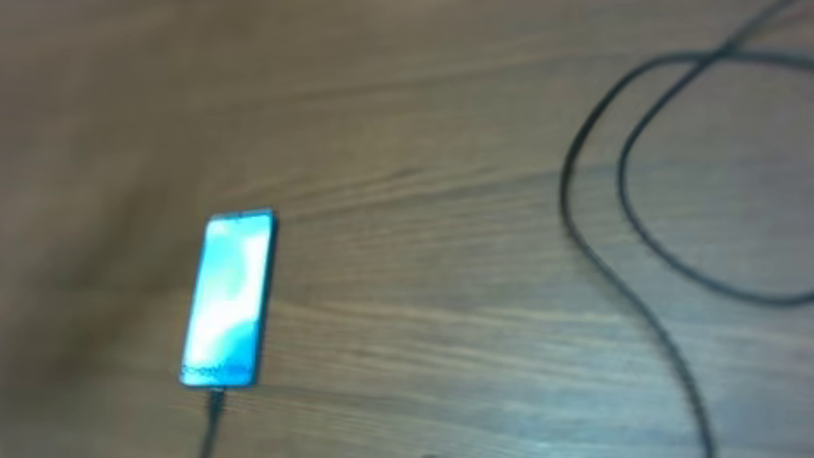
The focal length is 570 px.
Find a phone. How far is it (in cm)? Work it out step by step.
Location: (234, 271)
Edge pixels: (217, 387), (240, 213)
Size in pixels = sqrt((240 - 217)^2 + (387 - 213)^2) = 176 px
Real size ≈ 16.1 cm
Distance = focal length * real size / size in pixels = 570 * 16.1 / 176 = 52.1 cm
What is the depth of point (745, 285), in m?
0.365
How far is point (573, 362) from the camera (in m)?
0.390
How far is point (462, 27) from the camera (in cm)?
51.1
